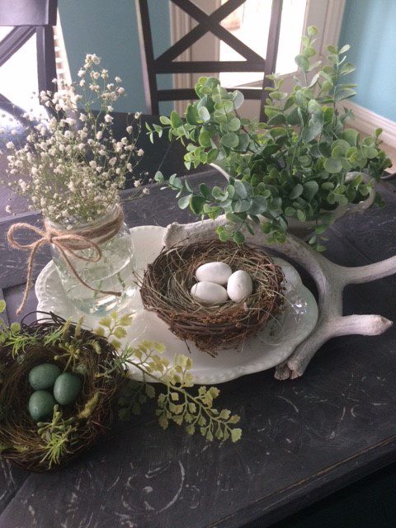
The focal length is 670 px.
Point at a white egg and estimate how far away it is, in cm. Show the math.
Pixel: (214, 272)
Edges: (195, 272), (232, 272)
Size in pixels = 232 − 195 = 37 px
True size ≈ 4.4 cm
Depth = focal length × true size ÷ size in pixels = 670 × 4.4 ÷ 37 = 79.7 cm
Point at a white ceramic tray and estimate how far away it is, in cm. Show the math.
Pixel: (204, 362)
Edges: (35, 288), (303, 340)
Size in pixels = √((303 − 35)² + (340 − 288)²) = 273 px
True size ≈ 33.0 cm
Depth = focal length × true size ÷ size in pixels = 670 × 33.0 ÷ 273 = 81.0 cm
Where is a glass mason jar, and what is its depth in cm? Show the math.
Pixel: (99, 270)
Edges: (91, 222), (105, 314)
Size in pixels = √((105 − 91)² + (314 − 222)²) = 93 px
True size ≈ 11.9 cm
Depth = focal length × true size ÷ size in pixels = 670 × 11.9 ÷ 93 = 85.7 cm
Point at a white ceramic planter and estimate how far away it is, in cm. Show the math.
Pixel: (337, 213)
Edges: (210, 163), (367, 208)
Size in pixels = √((367 − 210)² + (208 − 163)²) = 163 px
True size ≈ 21.8 cm
Depth = focal length × true size ÷ size in pixels = 670 × 21.8 ÷ 163 = 89.6 cm
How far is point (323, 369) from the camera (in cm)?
78.8
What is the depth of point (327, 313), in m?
0.818
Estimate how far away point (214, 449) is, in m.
0.717
